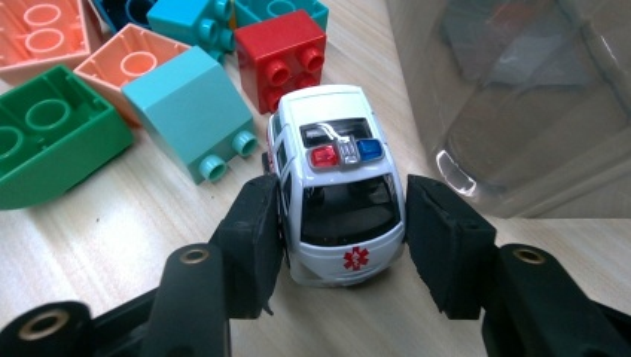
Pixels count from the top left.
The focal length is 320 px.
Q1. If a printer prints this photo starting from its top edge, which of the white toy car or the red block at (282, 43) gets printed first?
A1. the red block

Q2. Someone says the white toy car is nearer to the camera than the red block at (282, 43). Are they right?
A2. yes

